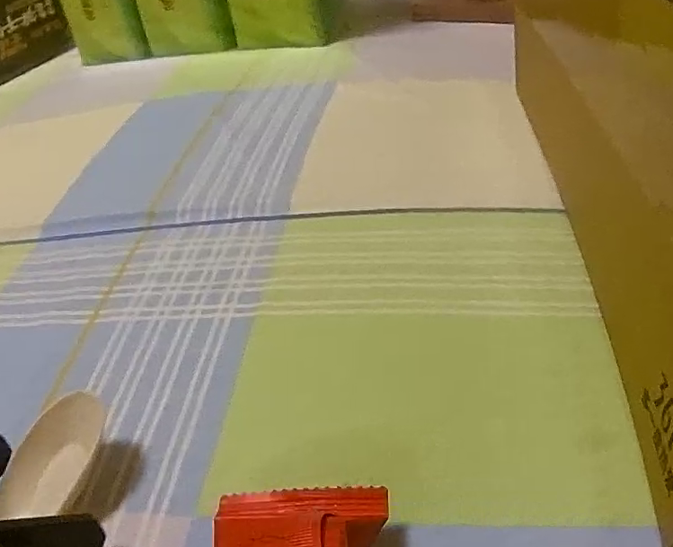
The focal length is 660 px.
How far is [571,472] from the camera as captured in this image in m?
0.186

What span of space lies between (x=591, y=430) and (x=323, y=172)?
0.198 metres

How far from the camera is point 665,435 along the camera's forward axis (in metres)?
0.164

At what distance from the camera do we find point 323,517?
0.429ft

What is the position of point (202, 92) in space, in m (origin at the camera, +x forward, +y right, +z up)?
(0.464, -0.092, 0.132)

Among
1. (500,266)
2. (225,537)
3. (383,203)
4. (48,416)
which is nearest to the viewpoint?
(225,537)

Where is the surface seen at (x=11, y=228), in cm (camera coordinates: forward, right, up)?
(34.8, -18.0, 3.2)

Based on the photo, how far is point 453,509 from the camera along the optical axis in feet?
0.589

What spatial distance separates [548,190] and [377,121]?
0.117m

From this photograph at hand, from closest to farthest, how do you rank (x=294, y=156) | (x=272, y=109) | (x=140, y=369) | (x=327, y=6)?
1. (x=140, y=369)
2. (x=294, y=156)
3. (x=272, y=109)
4. (x=327, y=6)

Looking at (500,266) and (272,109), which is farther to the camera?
(272,109)

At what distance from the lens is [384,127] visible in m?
0.382

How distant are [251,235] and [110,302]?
0.070 m

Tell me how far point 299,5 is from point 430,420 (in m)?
0.388

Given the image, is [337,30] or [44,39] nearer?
[337,30]

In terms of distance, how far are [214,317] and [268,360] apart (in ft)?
0.121

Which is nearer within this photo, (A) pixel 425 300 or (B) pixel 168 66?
(A) pixel 425 300

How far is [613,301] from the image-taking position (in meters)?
0.221

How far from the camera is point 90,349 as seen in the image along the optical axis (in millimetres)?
255

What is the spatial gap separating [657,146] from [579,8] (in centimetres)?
8.5

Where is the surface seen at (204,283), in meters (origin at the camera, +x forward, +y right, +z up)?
(0.281, -0.055, -0.004)

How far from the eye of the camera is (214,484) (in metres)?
0.195

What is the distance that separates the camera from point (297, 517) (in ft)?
0.431
